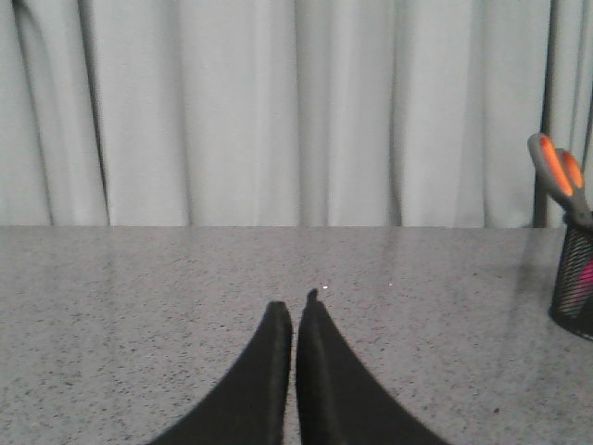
Does pixel column 563, row 349 fall at a range of less than 60 centimetres from the camera? yes
What's the camera depth reading for pixel column 521, row 367, in centimetres? No need to be exact. Leave out the unit. 35
Quick one: pixel column 456, row 410 or pixel column 506, row 88, which is farther out from the camera? pixel column 506, row 88
I need to know if pixel column 190, row 94 is closer than 26 centimetres to the camera. no
